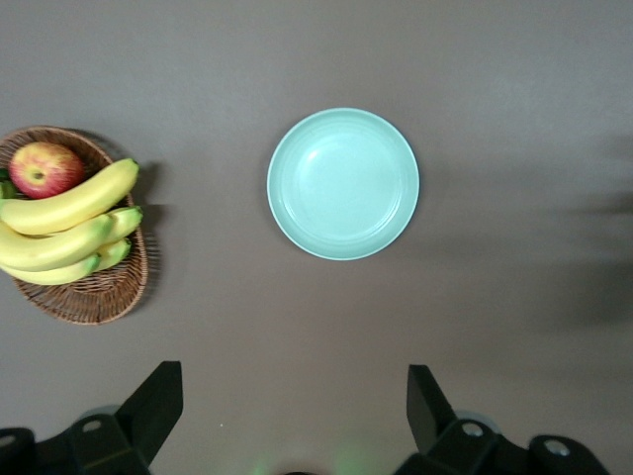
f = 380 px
(1) If you cut the picture in two and binned the half with the part of the brown wicker basket at (104, 296), which half, left or right, did you bin?
A) right
B) left
Solution: B)
(2) If the brown wicker basket at (104, 296) were nudged away from the picture's centre line, which way would it travel, left or right?
A) left
B) right
Solution: A)
